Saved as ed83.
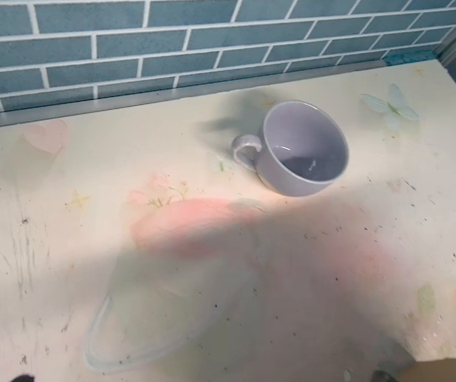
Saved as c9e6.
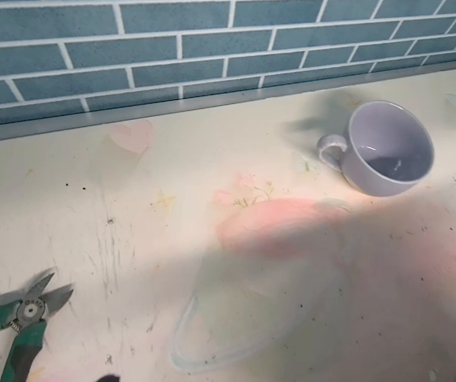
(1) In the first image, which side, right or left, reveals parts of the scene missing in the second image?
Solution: right
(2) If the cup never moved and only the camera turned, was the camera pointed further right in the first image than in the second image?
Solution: yes
